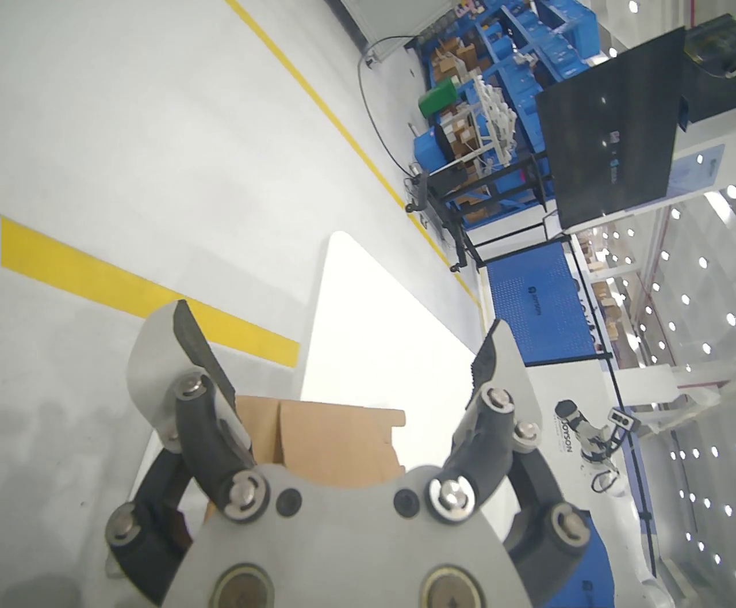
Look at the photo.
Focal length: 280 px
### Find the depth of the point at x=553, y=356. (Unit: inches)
Approximately 117.7 in

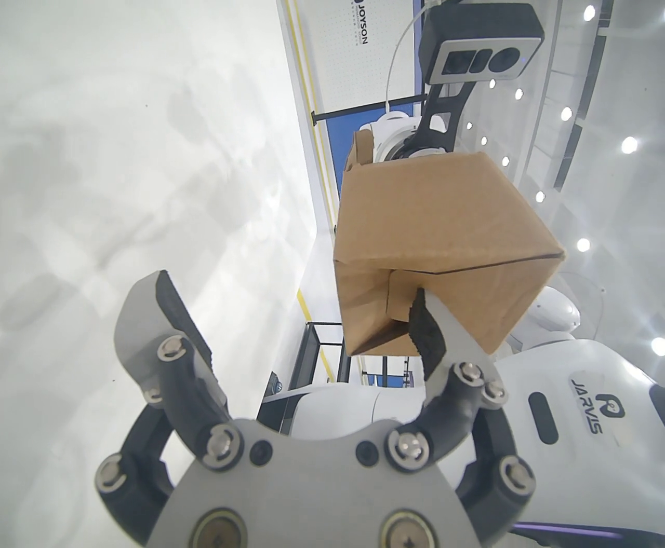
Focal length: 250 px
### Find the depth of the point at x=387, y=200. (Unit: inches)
Approximately 4.5 in

